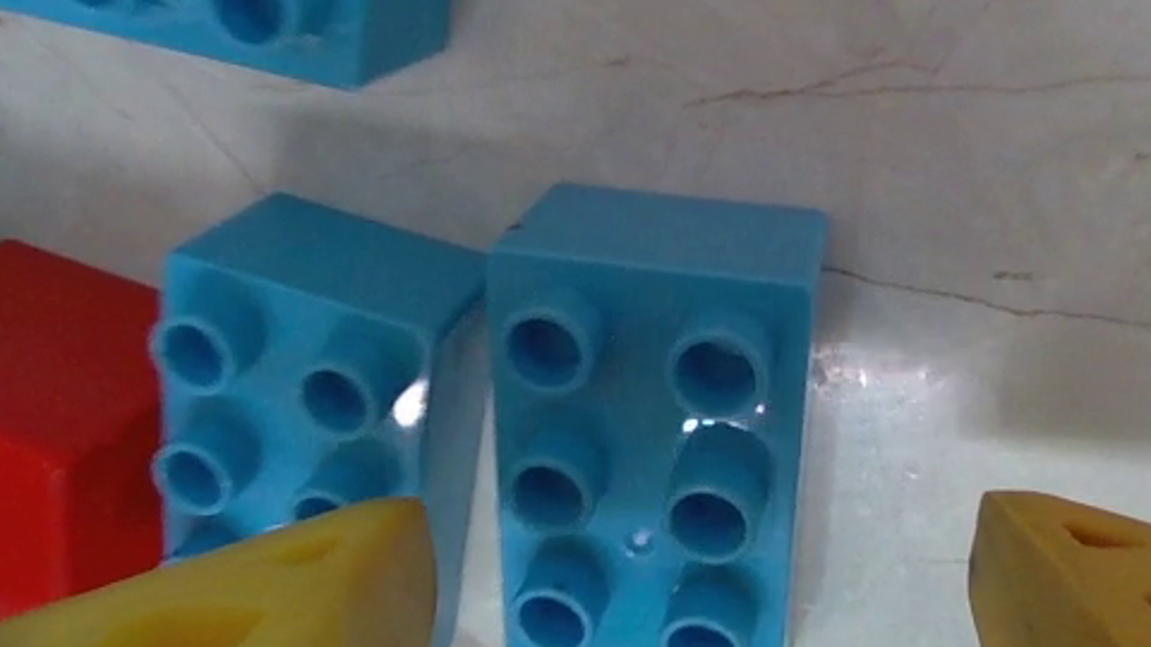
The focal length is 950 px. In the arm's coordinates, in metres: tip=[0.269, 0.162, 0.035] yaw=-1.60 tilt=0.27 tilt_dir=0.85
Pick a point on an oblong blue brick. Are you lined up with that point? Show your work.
Oblong blue brick: pixel (660, 480)
Going straight down, the gripper lands at: (699, 547)
Offset right in the image ≈ -0.004 m
Offset up in the image ≈ 0.006 m
Image right, in the arm's axes = (cos(yaw), sin(yaw)) = (cos(-1.60), sin(-1.60)) = (-0.029, -1.000)
Image up, in the arm's axes = (-sin(yaw), cos(yaw)) = (1.000, -0.029)
Move = offset right · image right + offset up · image up = -0.004 · (-0.029, -1.000) + 0.006 · (1.000, -0.029) = (0.006, 0.004) m
New position = tip + move = (0.269, 0.162) + (0.006, 0.004) = (0.275, 0.166) m
Distance to move = √(0.006² + 0.004²) = 0.007 m
Lined up (within 0.02 m)? 0.007 < 0.02, so yes
